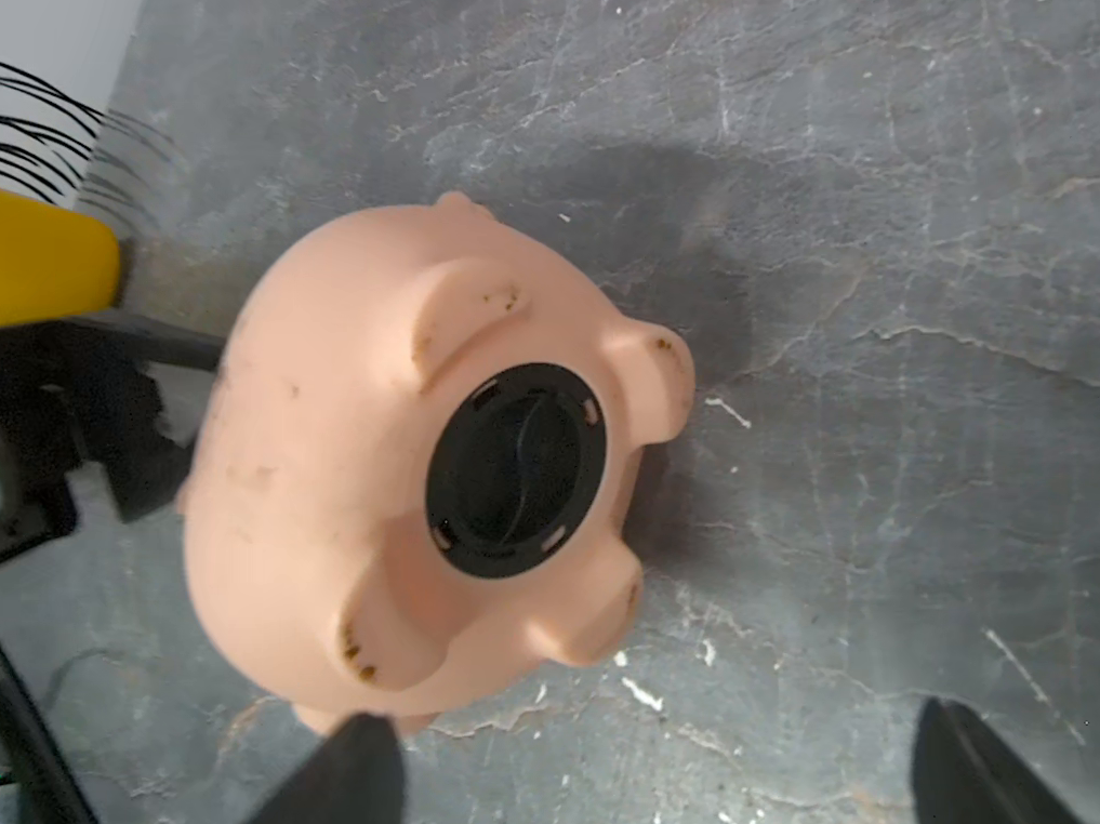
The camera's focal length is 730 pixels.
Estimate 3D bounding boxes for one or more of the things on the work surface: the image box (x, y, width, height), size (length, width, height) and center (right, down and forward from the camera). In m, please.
- black plastic cap: [425, 364, 182, 215]; [0.040, 0.014, 0.078]; [0.011, 0.013, 0.171] m

